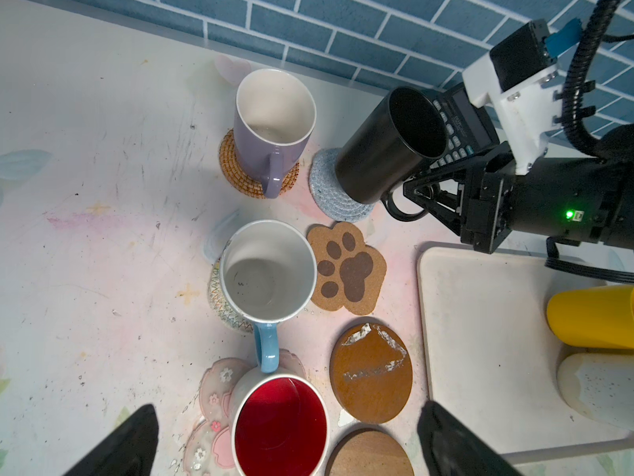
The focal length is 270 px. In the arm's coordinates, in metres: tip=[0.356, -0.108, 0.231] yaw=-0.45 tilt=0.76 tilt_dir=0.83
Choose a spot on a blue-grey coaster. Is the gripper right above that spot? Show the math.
Blue-grey coaster: pixel (323, 194)
Where the gripper would land: (232, 359)
Error right in the picture ≈ 0.115 m
Error up in the picture ≈ 0.201 m
Picture right, in the arm's axes = (cos(yaw), sin(yaw)) = (cos(-0.45), sin(-0.45)) = (0.900, -0.435)
Picture up, in the arm's axes = (-sin(yaw), cos(yaw)) = (0.435, 0.900)
Move = error right * picture right + error up * picture up = 0.115 * (0.900, -0.435) + 0.201 * (0.435, 0.900) = (0.191, 0.131) m
Target = tip + move = (0.356, -0.108) + (0.191, 0.131) = (0.547, 0.023) m
Length of the move = sqrt(0.191^2 + 0.131^2) = 0.232 m
Lined up (within 0.02 m)? 0.232 >= 0.02, so no
